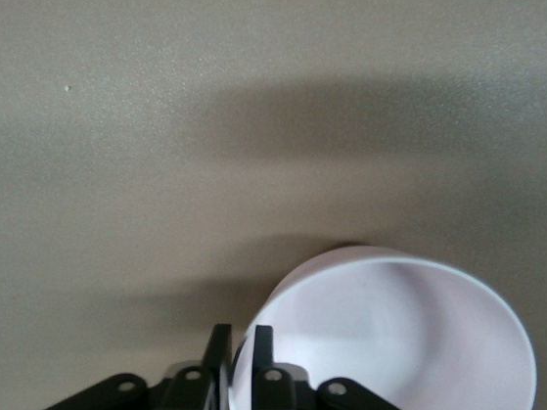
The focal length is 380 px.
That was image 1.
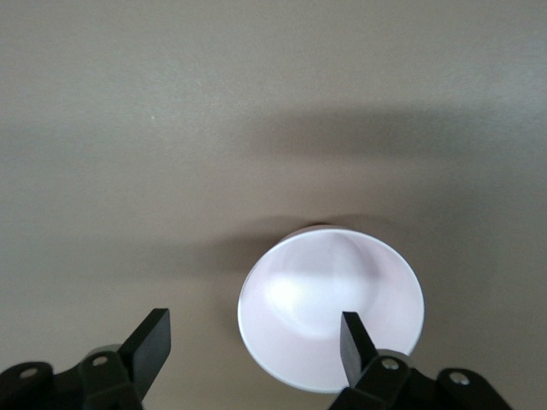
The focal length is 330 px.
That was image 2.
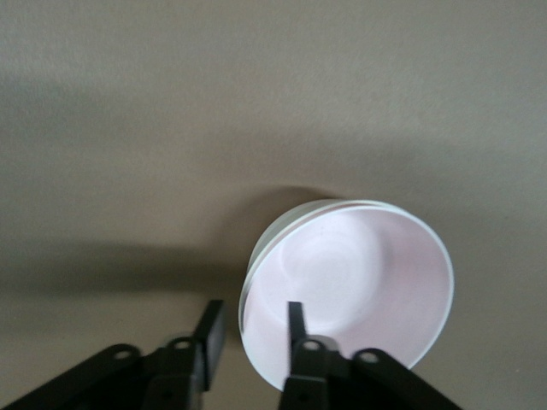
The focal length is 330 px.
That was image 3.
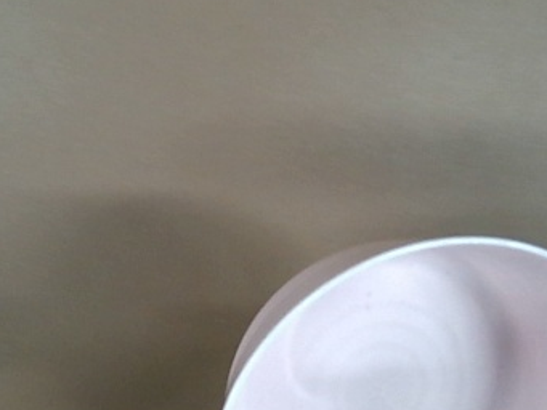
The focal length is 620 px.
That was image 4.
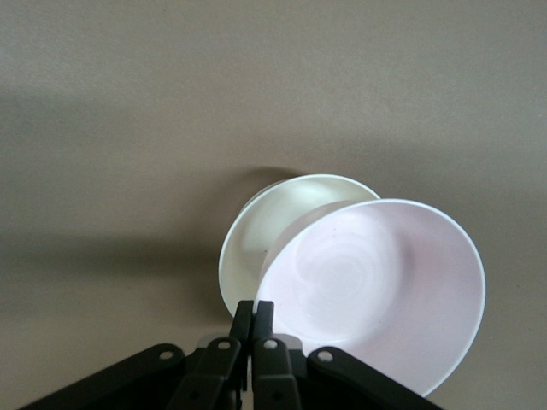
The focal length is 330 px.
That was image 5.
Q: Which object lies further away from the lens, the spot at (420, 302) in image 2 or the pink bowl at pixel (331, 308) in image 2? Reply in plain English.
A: It would be the pink bowl at pixel (331, 308) in image 2.
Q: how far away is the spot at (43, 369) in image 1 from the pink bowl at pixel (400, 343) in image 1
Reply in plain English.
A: Just about 7.1 inches.
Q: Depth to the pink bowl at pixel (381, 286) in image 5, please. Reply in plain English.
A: Somewhere near 7.8 inches.
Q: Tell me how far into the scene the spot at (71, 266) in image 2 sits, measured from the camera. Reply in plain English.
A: I'd say 9.9 inches.
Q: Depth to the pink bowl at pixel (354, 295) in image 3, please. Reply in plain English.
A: Maybe 8.5 inches.
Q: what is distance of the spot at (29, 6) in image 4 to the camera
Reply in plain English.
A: Somewhere near 9.9 inches.
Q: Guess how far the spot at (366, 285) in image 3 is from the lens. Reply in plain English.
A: It's roughly 8.4 inches from the lens.
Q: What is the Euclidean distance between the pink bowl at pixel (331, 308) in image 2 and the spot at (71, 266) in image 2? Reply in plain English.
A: The distance is about 7.9 inches.
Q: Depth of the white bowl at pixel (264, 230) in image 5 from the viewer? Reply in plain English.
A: Estimated at 8.9 inches.
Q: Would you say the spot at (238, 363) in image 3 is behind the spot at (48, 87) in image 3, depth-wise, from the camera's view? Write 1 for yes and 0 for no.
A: 1
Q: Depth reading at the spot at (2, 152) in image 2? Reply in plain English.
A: Depth: 9.2 inches.
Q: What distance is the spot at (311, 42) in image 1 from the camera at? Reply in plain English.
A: Its depth is about 6.1 inches.
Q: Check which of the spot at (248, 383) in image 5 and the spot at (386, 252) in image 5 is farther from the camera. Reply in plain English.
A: The spot at (386, 252) in image 5 lies farther out.
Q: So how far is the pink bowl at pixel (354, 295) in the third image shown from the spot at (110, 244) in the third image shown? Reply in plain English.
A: ~6.0 inches
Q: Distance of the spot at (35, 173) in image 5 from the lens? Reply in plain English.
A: The depth is 7.7 inches.
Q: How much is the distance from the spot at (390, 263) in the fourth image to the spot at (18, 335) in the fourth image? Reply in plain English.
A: It comes to 6.8 inches.
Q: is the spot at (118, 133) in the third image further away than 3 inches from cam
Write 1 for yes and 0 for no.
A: 1
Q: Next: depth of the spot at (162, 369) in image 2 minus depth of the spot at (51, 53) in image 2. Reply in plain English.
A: Close to 2.3 inches.
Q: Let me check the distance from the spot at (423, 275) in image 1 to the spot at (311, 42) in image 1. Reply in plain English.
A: Around 4.4 inches, point to point.
